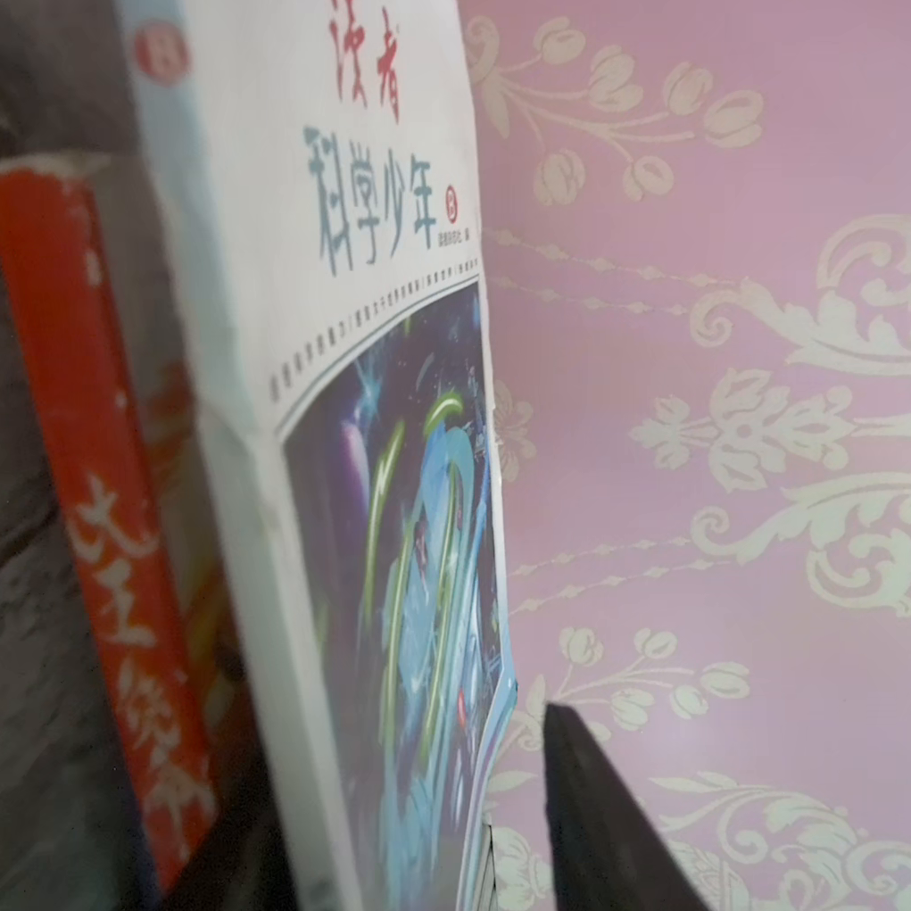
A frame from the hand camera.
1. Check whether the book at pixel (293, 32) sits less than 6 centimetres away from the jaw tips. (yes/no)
No.
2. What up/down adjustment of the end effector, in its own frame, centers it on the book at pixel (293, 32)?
9.2 centimetres up.
